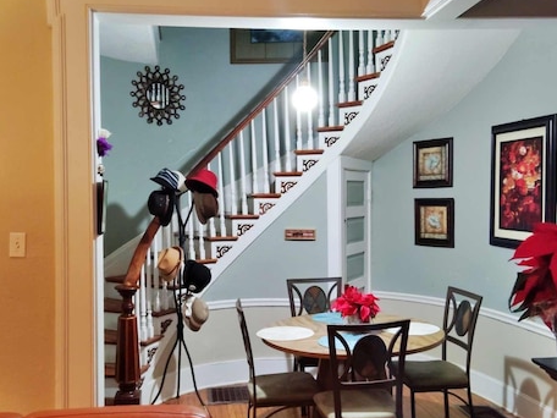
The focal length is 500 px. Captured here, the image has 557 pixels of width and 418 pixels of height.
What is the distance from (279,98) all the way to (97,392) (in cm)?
313

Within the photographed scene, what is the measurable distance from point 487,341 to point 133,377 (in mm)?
2625

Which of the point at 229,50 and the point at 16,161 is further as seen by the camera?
the point at 229,50

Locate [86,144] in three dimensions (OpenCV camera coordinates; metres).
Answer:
(-0.90, -0.30, 2.33)

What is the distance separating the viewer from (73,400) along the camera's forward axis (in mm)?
2322

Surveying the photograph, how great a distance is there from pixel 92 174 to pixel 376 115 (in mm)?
2571

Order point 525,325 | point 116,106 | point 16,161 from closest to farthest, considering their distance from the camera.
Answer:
point 16,161, point 525,325, point 116,106

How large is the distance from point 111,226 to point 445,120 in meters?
3.28

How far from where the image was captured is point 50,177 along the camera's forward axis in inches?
92.0

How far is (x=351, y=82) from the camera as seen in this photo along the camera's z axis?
178 inches

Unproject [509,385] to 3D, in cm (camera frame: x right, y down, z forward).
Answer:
(166, 127, 364)

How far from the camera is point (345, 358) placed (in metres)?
2.61

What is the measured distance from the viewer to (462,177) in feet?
13.7

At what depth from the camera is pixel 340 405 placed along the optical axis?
255 centimetres

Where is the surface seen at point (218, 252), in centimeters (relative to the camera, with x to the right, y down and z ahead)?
(-53, 38, 434)

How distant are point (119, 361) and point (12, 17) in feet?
6.28

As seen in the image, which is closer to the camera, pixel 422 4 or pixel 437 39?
pixel 422 4

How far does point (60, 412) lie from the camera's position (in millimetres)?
1582

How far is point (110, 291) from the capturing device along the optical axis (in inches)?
167

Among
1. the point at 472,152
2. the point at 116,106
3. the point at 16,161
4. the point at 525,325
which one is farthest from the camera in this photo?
the point at 116,106

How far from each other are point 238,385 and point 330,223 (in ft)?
5.21

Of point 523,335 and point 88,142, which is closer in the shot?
point 88,142

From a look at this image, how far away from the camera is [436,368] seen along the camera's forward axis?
3.27 metres
